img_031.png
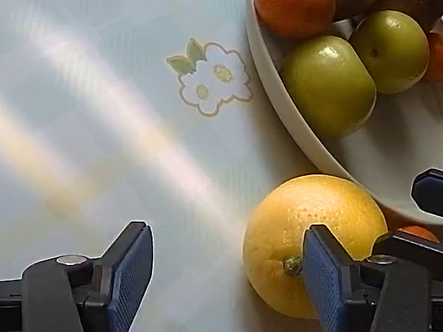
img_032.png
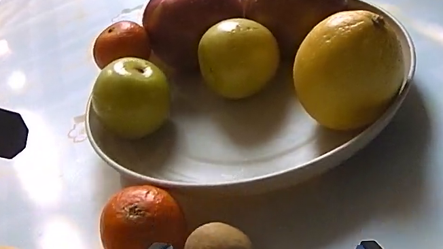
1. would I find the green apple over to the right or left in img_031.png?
right
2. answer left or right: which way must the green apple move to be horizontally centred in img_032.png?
right
